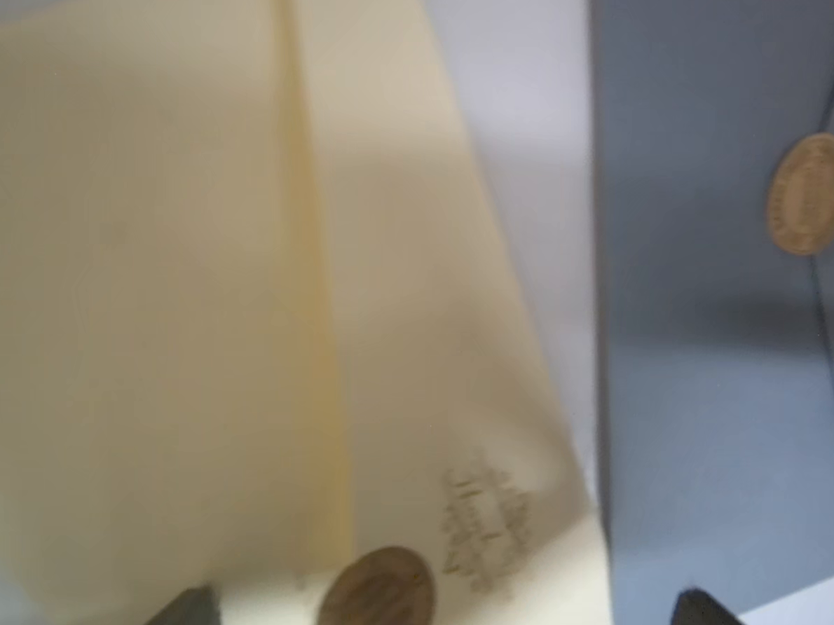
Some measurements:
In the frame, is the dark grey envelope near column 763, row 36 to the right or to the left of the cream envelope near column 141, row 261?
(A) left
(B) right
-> B
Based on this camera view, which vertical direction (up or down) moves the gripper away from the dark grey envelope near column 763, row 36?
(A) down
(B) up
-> A
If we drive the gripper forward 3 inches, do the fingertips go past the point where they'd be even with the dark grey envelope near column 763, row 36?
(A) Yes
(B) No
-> A
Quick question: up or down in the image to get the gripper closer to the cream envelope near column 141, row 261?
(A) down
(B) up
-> B
